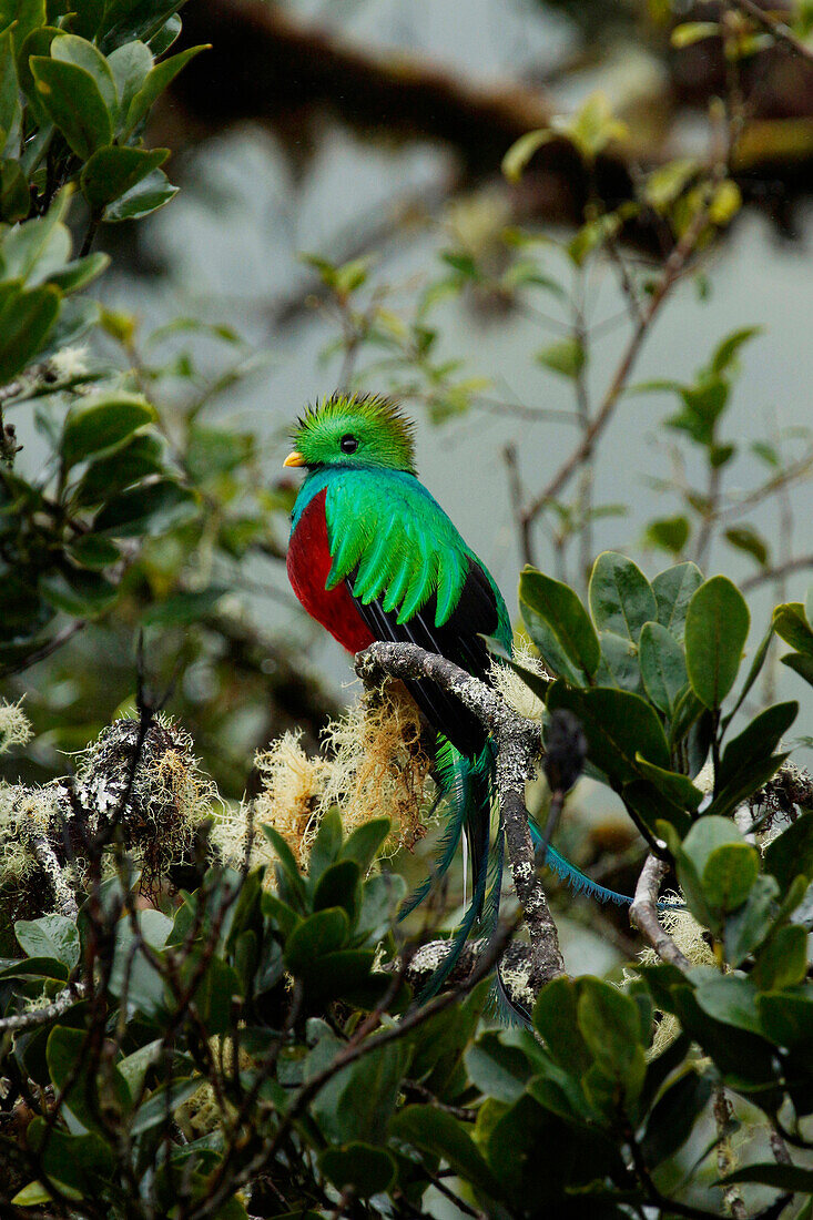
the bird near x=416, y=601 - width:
158 mm
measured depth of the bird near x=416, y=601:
1532 mm
